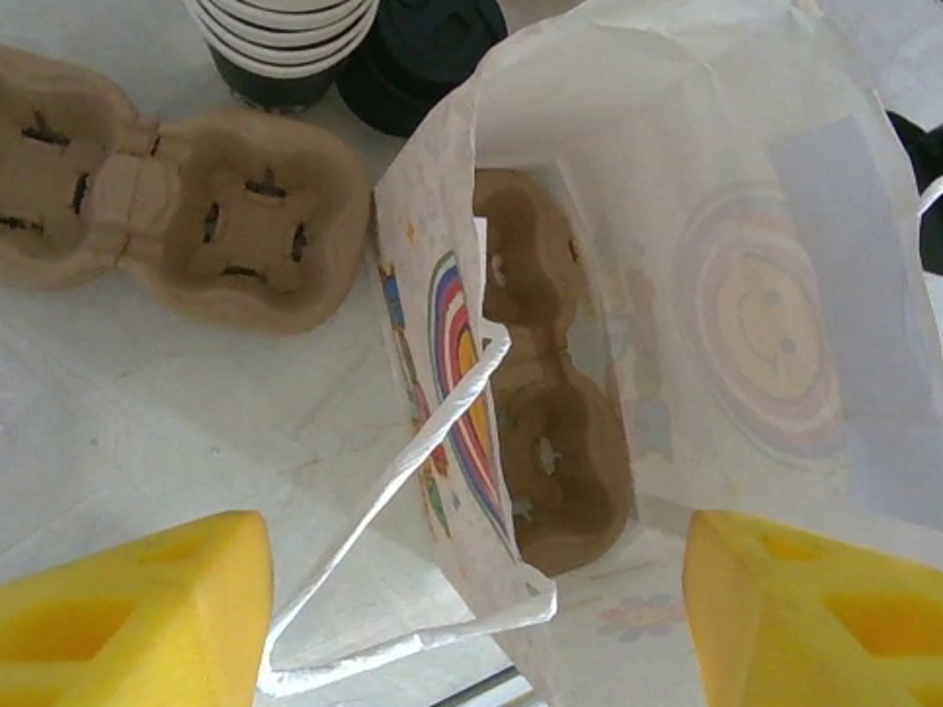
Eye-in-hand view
- As a diptych made by cutting this image in two, which panel omits the brown cup carrier at x=10, y=170, right or left?
Options: right | left
- right
- If this image were spun half a turn, would the gripper appear left of the brown cup carrier at x=10, y=170?
Options: no | yes
- yes
